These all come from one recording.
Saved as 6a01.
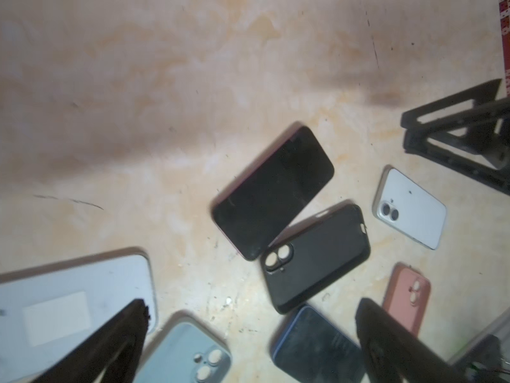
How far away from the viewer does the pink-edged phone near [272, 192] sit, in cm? About 23.7 centimeters
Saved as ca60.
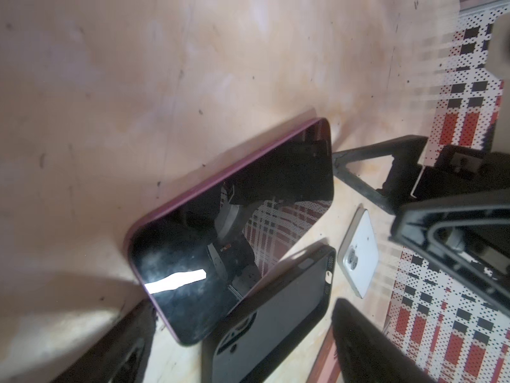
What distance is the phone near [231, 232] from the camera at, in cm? About 11.3 centimeters
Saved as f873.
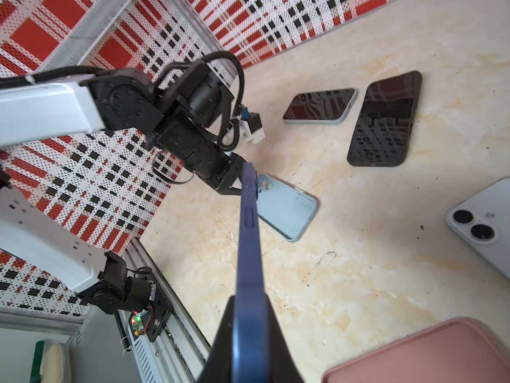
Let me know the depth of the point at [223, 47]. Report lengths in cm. About 83.3 centimeters
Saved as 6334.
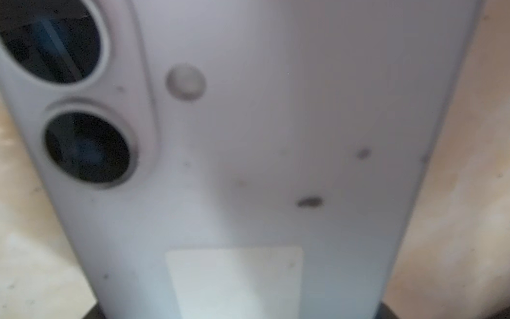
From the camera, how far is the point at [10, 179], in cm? About 6.5 centimeters
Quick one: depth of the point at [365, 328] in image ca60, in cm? About 7.8 centimeters
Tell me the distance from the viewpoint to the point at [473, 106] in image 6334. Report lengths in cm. About 9.3 centimeters
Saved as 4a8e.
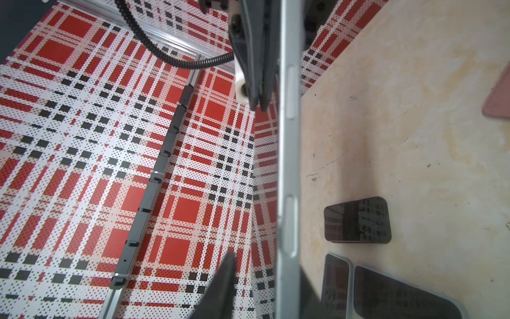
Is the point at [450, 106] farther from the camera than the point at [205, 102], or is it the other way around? The point at [205, 102]
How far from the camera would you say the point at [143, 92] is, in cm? About 64.9 centimeters
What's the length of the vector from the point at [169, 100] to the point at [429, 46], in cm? About 71.2 centimeters
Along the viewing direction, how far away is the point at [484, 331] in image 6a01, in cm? About 40.7 centimeters
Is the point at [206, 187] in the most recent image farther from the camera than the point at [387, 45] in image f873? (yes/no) Yes
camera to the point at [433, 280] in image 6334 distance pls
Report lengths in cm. About 15.9 centimeters
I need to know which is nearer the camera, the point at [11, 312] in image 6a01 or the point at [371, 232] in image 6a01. The point at [11, 312] in image 6a01
